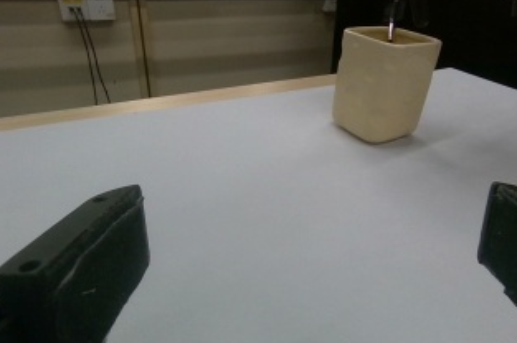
For my lab report, what is the width of the cream square cup in centimeters? Reply in plain English. Answer: 9.9 centimeters wide.
